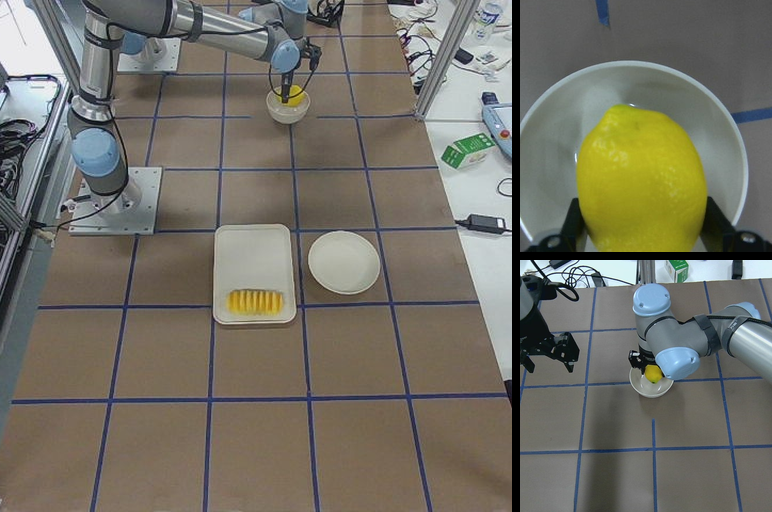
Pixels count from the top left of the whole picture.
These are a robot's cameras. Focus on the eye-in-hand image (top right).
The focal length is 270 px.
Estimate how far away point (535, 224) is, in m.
0.182
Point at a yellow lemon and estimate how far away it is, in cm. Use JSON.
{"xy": [641, 183], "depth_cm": 11.7}
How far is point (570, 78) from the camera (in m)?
0.165
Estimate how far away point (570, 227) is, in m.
0.122
